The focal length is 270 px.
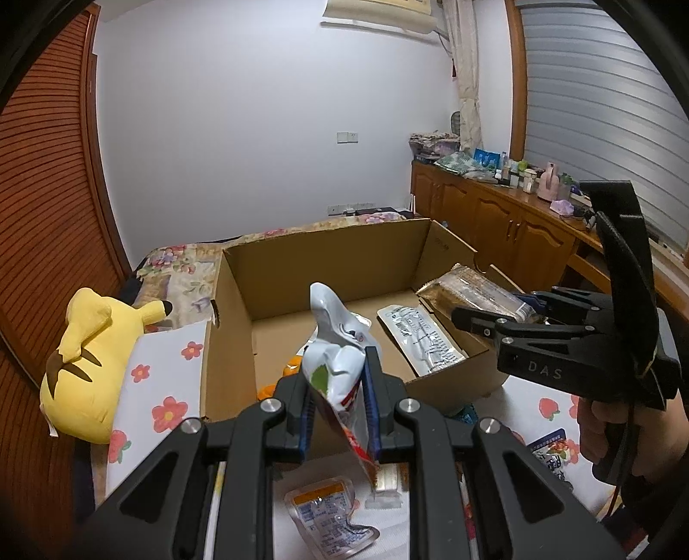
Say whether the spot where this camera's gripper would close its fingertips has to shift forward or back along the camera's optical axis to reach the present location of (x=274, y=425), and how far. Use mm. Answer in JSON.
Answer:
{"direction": "back", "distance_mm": 60}

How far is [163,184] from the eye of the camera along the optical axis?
153.7cm

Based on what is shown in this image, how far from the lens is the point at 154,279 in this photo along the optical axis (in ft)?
3.007

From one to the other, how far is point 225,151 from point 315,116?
708 millimetres

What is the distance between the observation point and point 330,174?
76.77 inches

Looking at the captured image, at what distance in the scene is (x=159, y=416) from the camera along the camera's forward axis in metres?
0.237

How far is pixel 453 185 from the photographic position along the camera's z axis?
5.425 ft

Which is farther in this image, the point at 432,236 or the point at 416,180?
the point at 416,180

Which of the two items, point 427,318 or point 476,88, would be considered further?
point 476,88

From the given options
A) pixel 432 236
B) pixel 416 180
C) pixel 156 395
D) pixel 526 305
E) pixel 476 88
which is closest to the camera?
pixel 526 305

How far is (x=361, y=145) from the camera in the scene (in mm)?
1878

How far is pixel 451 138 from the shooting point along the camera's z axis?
1736mm

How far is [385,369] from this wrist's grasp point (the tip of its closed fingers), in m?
0.198

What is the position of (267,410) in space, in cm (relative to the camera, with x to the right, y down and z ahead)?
(-2.3, 3.8, 7.2)

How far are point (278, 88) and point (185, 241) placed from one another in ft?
4.533

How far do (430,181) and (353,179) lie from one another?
0.622 meters

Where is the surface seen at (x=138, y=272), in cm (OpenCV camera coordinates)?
(-95.1, -6.4, 96.7)

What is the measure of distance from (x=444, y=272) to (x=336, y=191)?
1.854 meters

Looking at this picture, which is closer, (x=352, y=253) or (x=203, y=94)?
(x=352, y=253)

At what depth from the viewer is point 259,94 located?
1429 millimetres

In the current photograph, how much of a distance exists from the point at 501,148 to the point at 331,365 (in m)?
2.132

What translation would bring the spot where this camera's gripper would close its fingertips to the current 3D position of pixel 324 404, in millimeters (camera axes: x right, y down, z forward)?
(-6, 6, -45)

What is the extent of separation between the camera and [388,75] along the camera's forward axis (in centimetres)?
157.7

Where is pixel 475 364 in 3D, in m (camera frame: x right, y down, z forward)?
(0.104, 0.062, 0.182)

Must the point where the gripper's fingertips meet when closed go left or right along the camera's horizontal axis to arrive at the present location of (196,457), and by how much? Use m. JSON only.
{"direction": "left", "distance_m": 0.037}

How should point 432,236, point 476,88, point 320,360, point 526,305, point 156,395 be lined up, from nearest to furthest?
1. point 320,360
2. point 526,305
3. point 156,395
4. point 432,236
5. point 476,88

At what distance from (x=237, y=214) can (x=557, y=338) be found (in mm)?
2087
